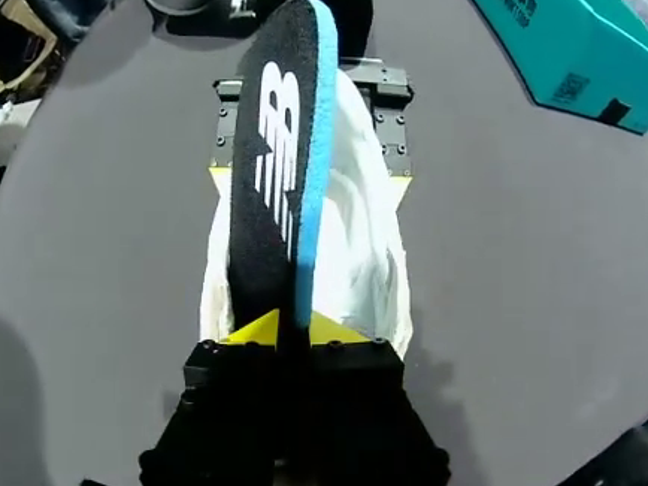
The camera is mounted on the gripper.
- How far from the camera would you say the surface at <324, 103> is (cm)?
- Roughly 8.4 cm.
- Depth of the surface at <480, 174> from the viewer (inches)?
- Roughly 9.8 in.
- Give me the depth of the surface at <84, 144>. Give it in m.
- Roughly 0.235 m.
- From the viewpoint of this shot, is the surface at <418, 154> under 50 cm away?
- Yep.
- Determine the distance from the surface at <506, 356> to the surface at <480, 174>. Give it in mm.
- Roughly 152 mm.
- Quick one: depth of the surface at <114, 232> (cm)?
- Roughly 21.1 cm.
